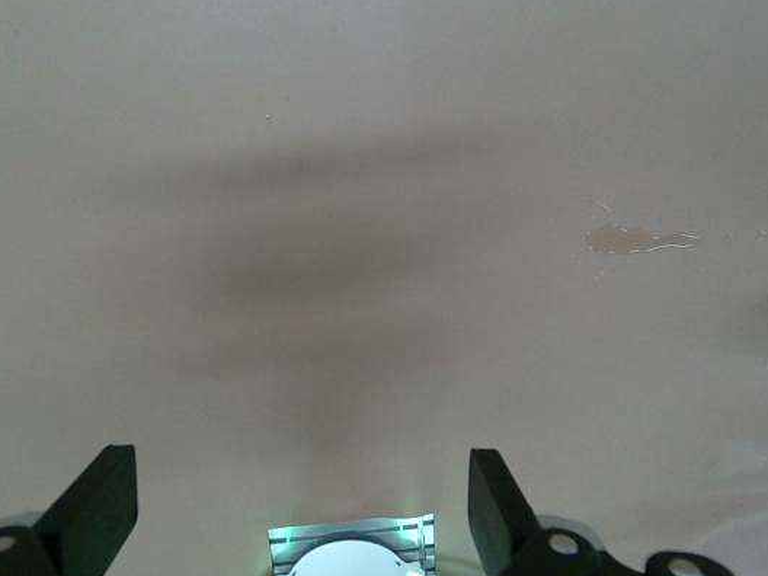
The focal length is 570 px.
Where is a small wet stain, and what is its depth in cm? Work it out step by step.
Location: (613, 237)
Endpoints: (586, 239), (697, 239)
Span in the image = 697 - 586 = 111 px
Real span ≈ 11.1 cm
Depth = focal length × real span / span in the image = 570 × 11.1 / 111 = 57.0 cm
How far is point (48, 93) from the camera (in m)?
0.47
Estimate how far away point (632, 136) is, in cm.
50.4
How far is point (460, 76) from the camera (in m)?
0.48
